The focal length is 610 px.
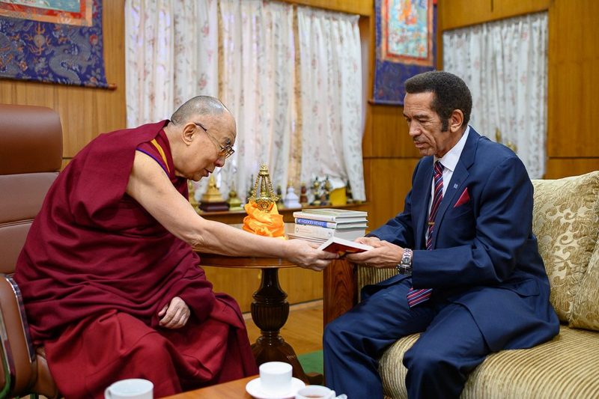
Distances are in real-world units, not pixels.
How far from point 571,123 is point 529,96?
0.52 meters

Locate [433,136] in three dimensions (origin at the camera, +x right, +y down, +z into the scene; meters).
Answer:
(0.45, -0.21, 2.07)

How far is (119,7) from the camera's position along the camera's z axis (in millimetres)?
3820

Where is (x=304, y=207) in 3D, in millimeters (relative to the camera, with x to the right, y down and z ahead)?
(37, 62, 4637)

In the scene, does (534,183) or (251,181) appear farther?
(251,181)

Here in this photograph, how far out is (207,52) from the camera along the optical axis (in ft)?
14.0

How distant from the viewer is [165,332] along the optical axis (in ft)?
6.38

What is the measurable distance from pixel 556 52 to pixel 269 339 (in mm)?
3283

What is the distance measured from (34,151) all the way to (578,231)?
1996 mm

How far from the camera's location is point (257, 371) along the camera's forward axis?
2.22 meters

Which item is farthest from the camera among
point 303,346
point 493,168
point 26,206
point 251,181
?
point 251,181

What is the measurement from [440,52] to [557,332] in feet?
13.2

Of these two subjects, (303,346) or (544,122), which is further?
(544,122)

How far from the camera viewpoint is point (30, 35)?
3455mm

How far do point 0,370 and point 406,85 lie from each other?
1538 mm

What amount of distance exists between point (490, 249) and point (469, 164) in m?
0.30

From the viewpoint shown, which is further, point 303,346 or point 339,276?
point 303,346

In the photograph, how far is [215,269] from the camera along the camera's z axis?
4164mm

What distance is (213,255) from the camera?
233 cm

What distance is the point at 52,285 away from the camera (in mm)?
1870

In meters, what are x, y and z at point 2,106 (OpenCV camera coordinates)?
(-1.09, -0.34, 2.25)

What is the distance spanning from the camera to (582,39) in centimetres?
445

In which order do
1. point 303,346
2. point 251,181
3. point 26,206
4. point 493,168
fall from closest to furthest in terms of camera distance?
1. point 493,168
2. point 26,206
3. point 303,346
4. point 251,181
